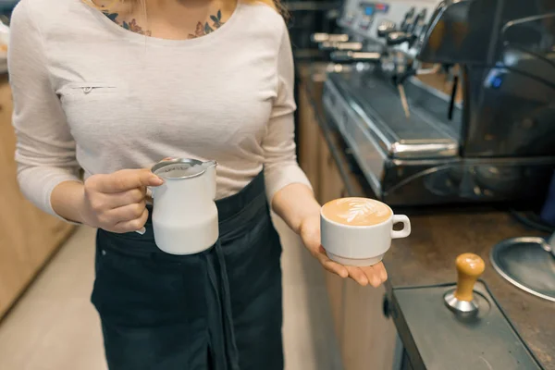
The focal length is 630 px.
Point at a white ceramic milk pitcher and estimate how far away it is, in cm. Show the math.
Pixel: (185, 206)
Opposite edges: (184, 253), (186, 159)
Apparent span = sqrt((186 - 184)^2 + (253 - 159)^2) = 94 px
Physical span: about 12.5 cm
Depth = focal length * physical span / apparent span = 630 * 12.5 / 94 = 83.8 cm
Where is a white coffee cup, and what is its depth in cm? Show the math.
Pixel: (361, 235)
Opposite edges: (322, 242), (410, 225)
Apparent span = sqrt((410 - 322)^2 + (242 - 225)^2) = 90 px
Physical span: about 11.8 cm
Depth = focal length * physical span / apparent span = 630 * 11.8 / 90 = 82.6 cm
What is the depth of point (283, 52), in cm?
100.8
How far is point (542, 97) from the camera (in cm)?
109.7
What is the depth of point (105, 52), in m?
0.89
